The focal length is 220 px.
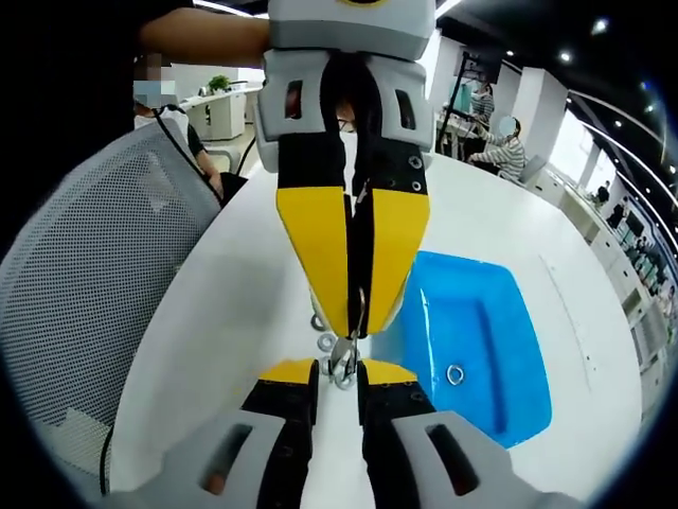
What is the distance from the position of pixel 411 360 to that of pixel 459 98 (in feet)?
6.322

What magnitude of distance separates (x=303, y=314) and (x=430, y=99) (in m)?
4.313

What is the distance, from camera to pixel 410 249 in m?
0.068

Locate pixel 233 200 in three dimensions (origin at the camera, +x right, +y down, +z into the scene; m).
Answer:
(-0.157, -0.085, 0.295)

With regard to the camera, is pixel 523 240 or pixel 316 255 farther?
pixel 523 240

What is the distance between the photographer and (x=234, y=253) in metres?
0.225

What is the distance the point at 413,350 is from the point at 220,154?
1044 millimetres

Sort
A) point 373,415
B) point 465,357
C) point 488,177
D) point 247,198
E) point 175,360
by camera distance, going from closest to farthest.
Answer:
point 373,415 → point 175,360 → point 465,357 → point 247,198 → point 488,177

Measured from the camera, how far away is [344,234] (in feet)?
0.213

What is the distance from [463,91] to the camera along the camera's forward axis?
1180 mm

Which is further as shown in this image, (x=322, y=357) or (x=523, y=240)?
(x=523, y=240)

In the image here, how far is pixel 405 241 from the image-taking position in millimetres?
68

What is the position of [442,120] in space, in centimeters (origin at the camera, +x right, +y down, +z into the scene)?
(92.7, -126.5, 160.3)

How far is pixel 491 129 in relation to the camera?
1524 mm

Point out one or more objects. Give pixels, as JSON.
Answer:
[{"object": "loose washers", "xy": [321, 329]}]

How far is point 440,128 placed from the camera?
161.2 centimetres

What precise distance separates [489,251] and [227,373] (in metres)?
0.370

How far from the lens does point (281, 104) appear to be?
0.069 meters
